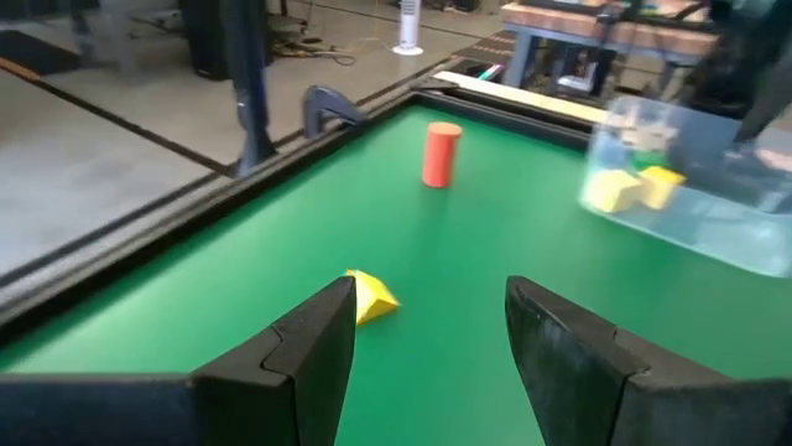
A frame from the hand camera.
- If this photo were rotated 90 degrees counterclockwise, would the yellow cube located at (656, 193) be above or below the red cylinder located at (443, 131)?
- Above.
- If a gripper meant to grasp the rightmost of the yellow cube located at (656, 193) or the red cylinder located at (443, 131) in the image slipped onto the other one, which did it end up grasping?
- The red cylinder.
